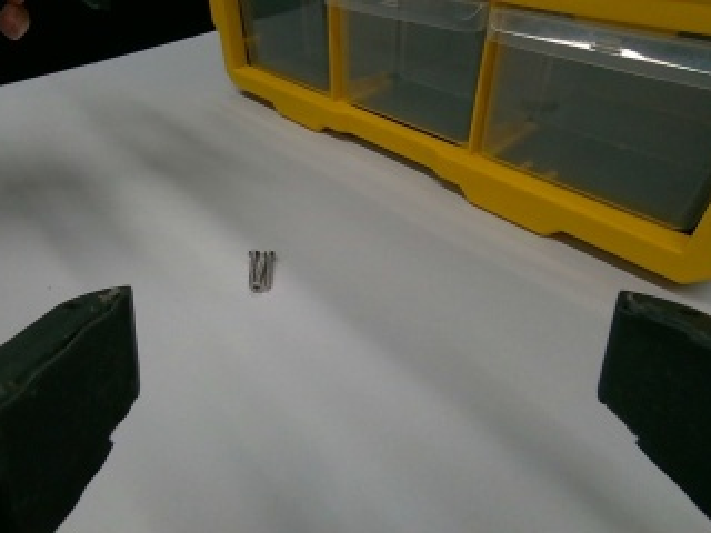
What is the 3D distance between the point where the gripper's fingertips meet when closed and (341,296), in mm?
126

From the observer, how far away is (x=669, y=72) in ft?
0.638

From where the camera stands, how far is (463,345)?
214mm

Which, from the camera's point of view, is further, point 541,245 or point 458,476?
point 541,245

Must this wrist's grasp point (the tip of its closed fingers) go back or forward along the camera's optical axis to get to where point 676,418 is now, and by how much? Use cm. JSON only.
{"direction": "back", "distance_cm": 3.8}

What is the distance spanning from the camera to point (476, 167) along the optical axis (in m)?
0.283

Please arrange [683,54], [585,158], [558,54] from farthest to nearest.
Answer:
[585,158], [558,54], [683,54]

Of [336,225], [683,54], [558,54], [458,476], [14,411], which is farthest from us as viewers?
[336,225]

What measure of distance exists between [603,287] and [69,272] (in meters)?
0.276

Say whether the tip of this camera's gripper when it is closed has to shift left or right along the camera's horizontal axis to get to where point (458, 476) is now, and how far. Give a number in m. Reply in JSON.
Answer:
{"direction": "right", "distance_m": 0.035}

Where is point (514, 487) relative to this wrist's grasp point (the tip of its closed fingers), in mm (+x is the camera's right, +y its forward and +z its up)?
(53, 54, -68)

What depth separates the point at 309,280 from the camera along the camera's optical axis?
0.247m

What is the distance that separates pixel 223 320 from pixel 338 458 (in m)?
0.089

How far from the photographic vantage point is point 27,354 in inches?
2.37

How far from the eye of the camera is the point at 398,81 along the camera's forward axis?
1.030ft

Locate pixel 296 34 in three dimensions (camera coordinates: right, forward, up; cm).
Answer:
(-4.4, 35.8, 17.4)

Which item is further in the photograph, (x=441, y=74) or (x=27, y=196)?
(x=27, y=196)

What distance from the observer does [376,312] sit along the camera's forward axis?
0.752 ft

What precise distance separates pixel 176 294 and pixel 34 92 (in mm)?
377

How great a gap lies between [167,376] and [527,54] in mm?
227

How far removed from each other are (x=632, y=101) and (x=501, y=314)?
4.32 inches

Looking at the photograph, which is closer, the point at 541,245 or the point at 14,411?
the point at 14,411

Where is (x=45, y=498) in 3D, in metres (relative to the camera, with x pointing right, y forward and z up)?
(-0.040, 0.059, -0.030)

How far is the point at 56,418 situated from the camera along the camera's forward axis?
6.0 cm

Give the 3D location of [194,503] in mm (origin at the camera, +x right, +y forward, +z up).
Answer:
(-56, 163, -82)

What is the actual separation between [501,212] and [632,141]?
73 mm

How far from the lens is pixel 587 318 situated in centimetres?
22.4
